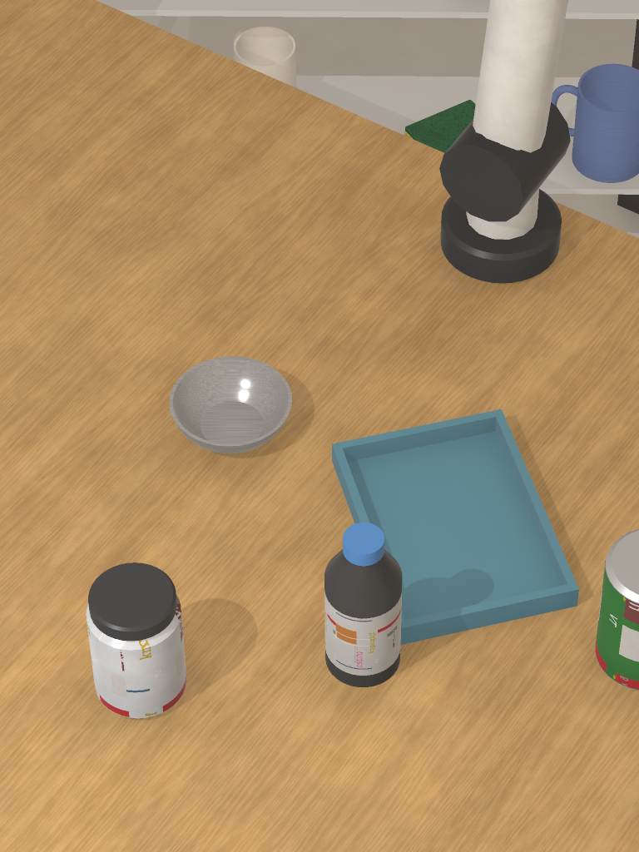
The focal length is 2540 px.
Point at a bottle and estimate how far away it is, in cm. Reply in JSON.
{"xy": [363, 609], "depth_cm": 183.7}
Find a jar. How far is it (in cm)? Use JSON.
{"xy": [136, 640], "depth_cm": 181.7}
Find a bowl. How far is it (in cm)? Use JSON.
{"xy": [230, 403], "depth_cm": 209.8}
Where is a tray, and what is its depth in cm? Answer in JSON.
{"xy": [458, 523], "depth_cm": 201.0}
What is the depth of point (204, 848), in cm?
181.3
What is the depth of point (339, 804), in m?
1.837
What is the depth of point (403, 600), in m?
1.959
